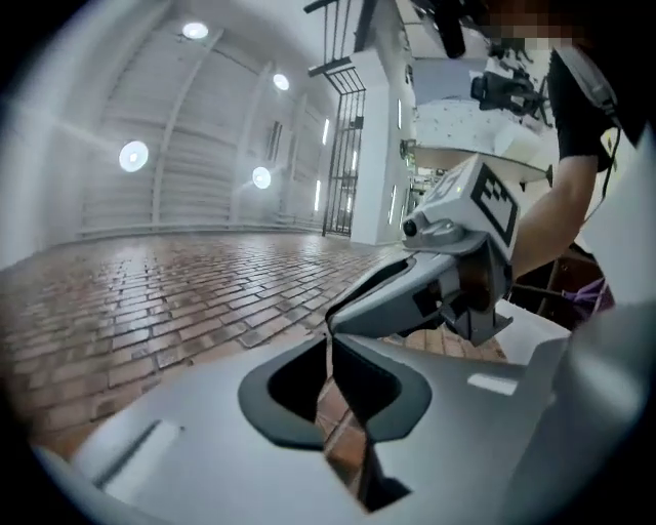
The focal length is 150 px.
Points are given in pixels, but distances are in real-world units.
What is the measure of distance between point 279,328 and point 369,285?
13.85 inches

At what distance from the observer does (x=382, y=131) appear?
9.758 feet

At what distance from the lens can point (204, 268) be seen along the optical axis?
760mm

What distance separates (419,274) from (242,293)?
0.63 meters

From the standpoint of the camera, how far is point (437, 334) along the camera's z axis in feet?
1.38

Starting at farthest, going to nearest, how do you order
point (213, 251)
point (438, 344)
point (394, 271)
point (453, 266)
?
point (213, 251)
point (438, 344)
point (394, 271)
point (453, 266)

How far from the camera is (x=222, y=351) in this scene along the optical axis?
0.935 ft

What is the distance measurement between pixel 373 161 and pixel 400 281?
159.30 inches

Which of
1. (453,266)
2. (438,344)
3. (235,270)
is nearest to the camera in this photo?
(453,266)

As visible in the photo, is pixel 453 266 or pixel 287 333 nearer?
pixel 453 266

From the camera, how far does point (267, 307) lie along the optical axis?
0.50m

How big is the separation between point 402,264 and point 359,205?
12.274ft

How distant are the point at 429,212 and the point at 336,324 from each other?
0.13 metres

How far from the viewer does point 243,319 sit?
0.41 meters

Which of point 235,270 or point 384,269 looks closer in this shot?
point 384,269

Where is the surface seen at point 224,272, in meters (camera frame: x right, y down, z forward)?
(-0.562, 0.061, 0.748)

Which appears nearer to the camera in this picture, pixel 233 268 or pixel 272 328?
pixel 272 328

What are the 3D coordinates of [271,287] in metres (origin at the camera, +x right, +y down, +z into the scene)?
(-0.256, 0.118, 0.658)

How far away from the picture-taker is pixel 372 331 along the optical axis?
0.10 m

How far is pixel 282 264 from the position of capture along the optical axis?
1059 mm

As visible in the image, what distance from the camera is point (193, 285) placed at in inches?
21.29

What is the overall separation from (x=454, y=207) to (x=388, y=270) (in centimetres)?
8.6

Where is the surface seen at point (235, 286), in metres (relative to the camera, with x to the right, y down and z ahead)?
(-0.405, 0.111, 0.608)
